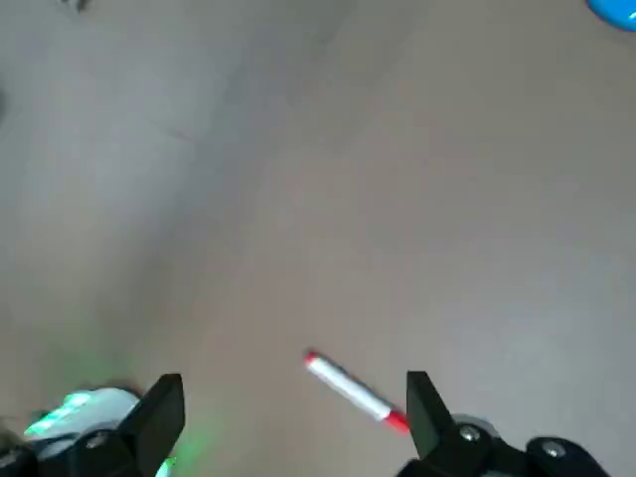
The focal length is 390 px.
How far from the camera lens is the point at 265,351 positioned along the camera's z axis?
0.490 metres

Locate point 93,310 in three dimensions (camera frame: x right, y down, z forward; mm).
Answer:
(-338, 105, 572)

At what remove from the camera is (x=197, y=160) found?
1.591 feet

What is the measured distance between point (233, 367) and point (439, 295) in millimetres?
284

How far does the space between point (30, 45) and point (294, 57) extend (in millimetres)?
406

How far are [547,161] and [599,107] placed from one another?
0.062 meters

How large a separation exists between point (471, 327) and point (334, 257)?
16.6cm

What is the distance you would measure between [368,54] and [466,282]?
263mm

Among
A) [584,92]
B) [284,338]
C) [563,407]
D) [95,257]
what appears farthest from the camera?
[95,257]

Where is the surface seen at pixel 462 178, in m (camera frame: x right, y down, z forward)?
(0.146, -0.063, 0.392)

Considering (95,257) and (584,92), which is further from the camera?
(95,257)

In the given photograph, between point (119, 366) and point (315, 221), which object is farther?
point (119, 366)

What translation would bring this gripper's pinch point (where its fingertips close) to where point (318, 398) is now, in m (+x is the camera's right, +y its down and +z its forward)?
(0.007, 0.142, 0.320)

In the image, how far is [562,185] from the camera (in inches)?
14.41

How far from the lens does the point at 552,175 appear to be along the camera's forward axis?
36.8 cm

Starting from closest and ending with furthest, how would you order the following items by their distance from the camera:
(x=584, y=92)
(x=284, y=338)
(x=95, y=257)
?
1. (x=584, y=92)
2. (x=284, y=338)
3. (x=95, y=257)

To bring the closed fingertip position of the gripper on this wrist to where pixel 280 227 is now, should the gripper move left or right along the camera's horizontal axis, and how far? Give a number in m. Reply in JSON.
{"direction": "left", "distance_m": 0.038}

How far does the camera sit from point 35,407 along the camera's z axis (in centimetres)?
64.2

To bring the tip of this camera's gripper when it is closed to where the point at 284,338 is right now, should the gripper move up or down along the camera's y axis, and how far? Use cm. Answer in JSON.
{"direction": "down", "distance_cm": 6.8}

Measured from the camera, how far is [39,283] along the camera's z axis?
601 mm

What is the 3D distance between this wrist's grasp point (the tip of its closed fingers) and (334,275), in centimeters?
29.4

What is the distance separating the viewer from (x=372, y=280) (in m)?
0.436

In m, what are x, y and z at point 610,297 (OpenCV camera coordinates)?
(0.279, 0.055, 0.366)

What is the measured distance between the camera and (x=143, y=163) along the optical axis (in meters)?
0.510

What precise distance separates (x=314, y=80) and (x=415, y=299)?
267 mm

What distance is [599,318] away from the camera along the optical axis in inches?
14.60

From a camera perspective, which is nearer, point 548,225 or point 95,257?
point 548,225
